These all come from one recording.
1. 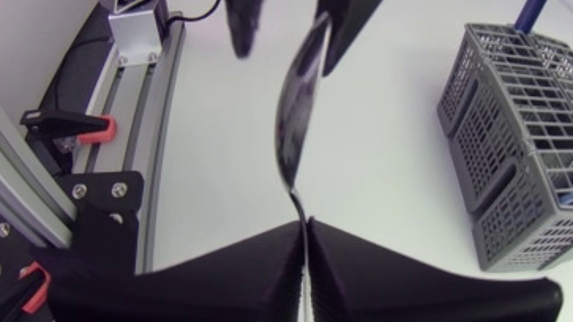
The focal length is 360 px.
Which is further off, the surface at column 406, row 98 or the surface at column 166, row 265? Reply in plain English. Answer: The surface at column 406, row 98 is more distant.
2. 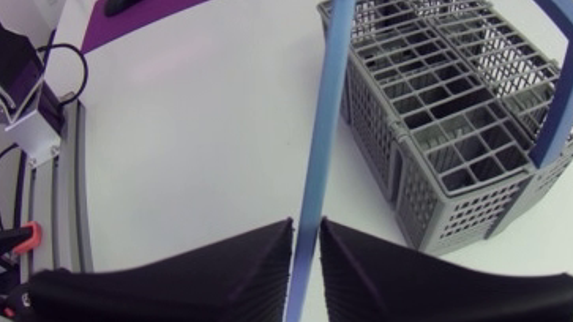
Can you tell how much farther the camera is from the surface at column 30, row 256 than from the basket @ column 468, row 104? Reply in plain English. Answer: My estimate is 8.2 cm.
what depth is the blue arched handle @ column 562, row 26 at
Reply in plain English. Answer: 11.8 cm or so.
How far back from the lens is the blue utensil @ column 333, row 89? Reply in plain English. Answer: Around 8.9 cm.
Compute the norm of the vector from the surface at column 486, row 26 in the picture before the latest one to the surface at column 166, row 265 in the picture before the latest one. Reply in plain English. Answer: Looks like 37.8 cm.
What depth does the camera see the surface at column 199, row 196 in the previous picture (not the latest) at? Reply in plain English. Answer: About 32.9 cm.
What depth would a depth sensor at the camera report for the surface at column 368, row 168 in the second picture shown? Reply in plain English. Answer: I'd estimate 33.5 cm.
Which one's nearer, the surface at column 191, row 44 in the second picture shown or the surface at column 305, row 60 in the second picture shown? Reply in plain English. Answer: The surface at column 305, row 60 in the second picture shown is nearer the lens.
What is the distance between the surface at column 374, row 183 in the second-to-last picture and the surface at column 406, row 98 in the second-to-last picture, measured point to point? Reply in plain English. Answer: 13.4 cm
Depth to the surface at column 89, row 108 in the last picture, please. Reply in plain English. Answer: Somewhere near 47.5 cm.
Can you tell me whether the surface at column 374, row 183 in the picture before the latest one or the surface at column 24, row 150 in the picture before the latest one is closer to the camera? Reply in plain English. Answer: The surface at column 24, row 150 in the picture before the latest one sits closer.
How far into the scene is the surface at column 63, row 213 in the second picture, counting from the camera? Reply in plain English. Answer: Approximately 32.2 cm.
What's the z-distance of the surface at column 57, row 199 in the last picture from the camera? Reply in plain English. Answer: Roughly 33.9 cm from the viewpoint.
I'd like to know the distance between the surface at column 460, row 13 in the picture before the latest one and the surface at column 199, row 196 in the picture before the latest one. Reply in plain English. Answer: Around 53.9 cm.
